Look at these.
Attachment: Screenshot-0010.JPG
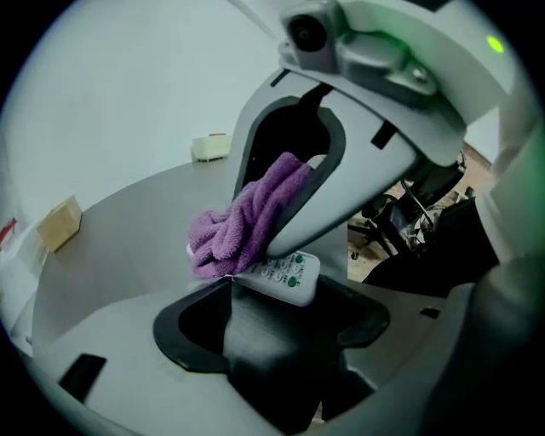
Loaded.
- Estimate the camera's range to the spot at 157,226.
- That's 17.1 cm.
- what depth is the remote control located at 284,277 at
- Maybe 6.8 cm.
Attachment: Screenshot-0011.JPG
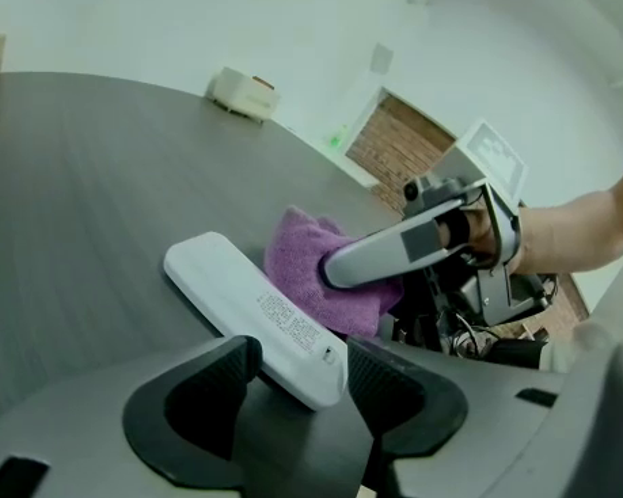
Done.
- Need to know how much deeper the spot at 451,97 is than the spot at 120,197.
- About 98.8 cm.
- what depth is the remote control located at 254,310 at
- That's 11.4 cm.
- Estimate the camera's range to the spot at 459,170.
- Somewhere near 12.9 cm.
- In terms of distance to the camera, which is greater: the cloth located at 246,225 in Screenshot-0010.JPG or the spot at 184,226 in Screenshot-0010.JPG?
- The spot at 184,226 in Screenshot-0010.JPG sits farther back.
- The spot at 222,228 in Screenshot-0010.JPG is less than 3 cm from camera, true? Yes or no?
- No
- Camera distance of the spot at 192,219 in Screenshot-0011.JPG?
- About 15.5 cm from the camera.
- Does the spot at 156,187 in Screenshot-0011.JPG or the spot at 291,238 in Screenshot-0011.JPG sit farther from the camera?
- The spot at 156,187 in Screenshot-0011.JPG, it's more distant.
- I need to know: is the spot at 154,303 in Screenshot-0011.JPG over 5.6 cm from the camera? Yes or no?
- Yes
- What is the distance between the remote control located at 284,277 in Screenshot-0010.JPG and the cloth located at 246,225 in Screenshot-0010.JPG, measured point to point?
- About 4.0 cm, straight-line.
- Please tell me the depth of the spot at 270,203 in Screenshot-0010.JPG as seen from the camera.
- About 8.1 cm.
